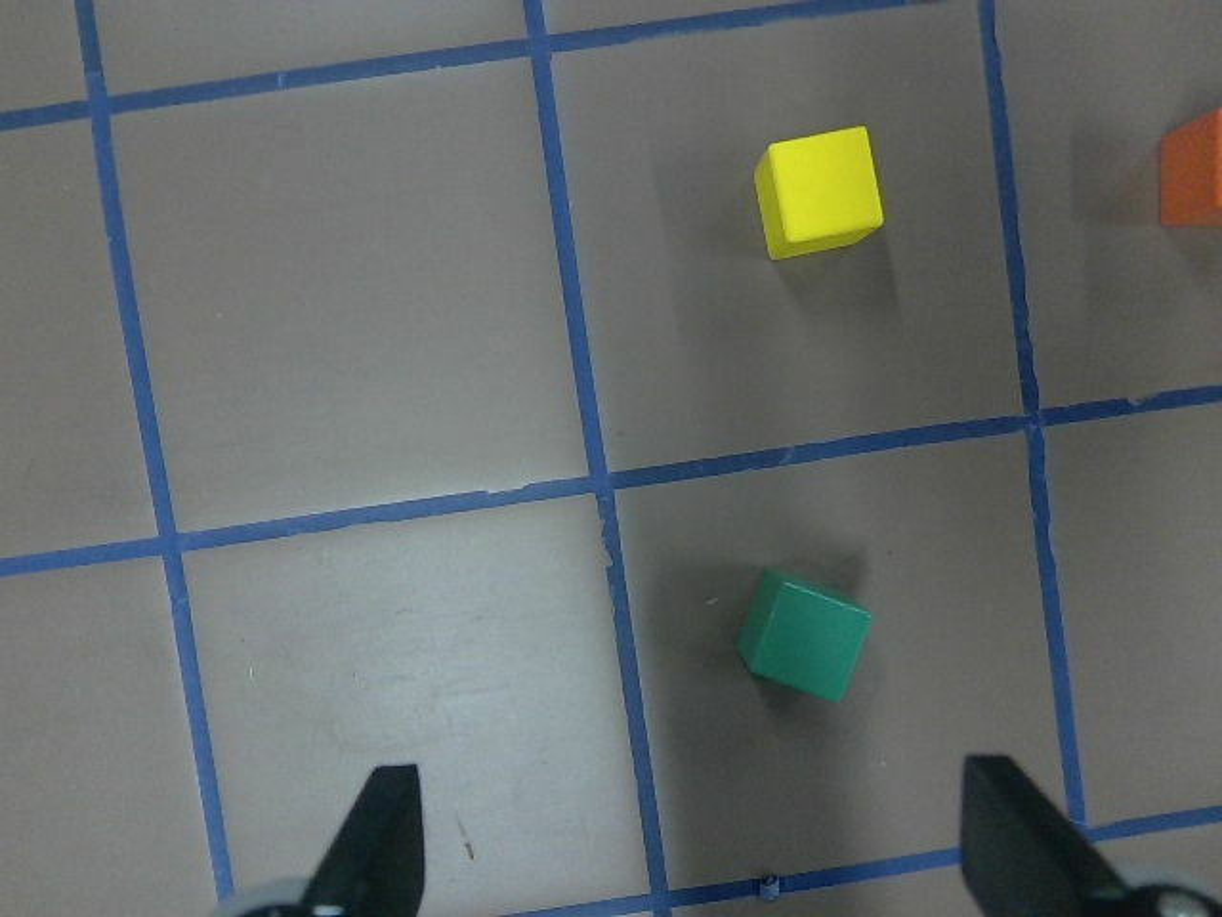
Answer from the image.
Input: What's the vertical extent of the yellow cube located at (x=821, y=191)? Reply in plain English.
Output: It's 5 centimetres tall.
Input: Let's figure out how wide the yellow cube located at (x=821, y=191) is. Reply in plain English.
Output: About 6 centimetres.
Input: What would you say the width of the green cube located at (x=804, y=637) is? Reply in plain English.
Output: I'd put it at 6 centimetres.
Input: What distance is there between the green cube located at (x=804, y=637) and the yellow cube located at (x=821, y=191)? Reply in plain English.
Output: Roughly 22 centimetres.
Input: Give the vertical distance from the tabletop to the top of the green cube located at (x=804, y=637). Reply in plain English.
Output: It reaches 5 centimetres.
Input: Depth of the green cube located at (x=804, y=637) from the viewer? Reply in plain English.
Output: That's 44 centimetres.
